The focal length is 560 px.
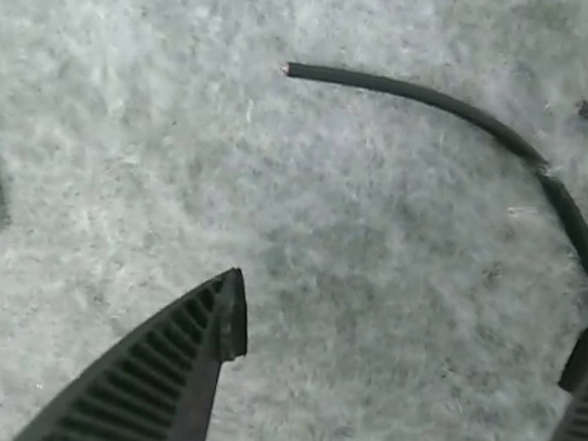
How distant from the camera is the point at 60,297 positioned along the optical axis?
0.453ft

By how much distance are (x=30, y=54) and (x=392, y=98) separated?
8.9 cm

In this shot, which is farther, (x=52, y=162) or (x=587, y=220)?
(x=587, y=220)

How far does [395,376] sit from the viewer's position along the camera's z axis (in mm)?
152

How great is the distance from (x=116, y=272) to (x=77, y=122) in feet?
0.122

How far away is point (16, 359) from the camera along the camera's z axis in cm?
13.8

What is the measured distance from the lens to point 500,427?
0.515 feet

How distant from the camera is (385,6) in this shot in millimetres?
144

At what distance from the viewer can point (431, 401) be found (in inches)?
6.04

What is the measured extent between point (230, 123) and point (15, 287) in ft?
0.212

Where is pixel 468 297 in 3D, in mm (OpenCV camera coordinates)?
(47, 20, 153)

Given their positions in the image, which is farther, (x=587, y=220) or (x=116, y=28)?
(x=587, y=220)

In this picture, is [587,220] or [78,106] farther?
[587,220]

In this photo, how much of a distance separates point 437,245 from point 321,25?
6.5 centimetres

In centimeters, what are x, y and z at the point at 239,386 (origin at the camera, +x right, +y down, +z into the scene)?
(-1.4, 4.2, 14.6)

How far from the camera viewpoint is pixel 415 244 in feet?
0.490

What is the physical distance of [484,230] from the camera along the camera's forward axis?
15.2cm

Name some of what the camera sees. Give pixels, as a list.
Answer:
- loose cord (444, 106)
